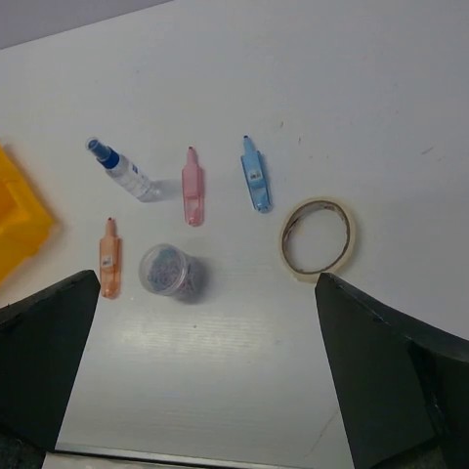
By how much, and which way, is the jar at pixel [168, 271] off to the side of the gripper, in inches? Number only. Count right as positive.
-2.1

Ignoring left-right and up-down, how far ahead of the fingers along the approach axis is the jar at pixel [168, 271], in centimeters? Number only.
16.8

